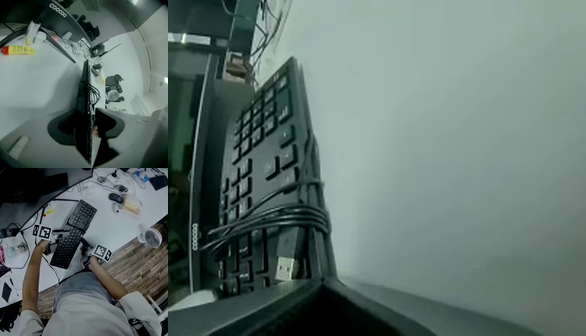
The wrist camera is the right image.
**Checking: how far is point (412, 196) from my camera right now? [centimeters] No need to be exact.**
Roughly 8 centimeters from the viewpoint.

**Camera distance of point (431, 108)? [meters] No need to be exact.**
It's 0.08 meters away.

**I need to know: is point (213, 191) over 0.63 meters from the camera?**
Nope.

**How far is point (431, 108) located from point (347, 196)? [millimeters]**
My estimate is 62 millimeters.

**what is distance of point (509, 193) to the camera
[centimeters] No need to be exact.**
Its depth is about 5 centimeters.

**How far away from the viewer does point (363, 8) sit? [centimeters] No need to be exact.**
Close to 11 centimeters.

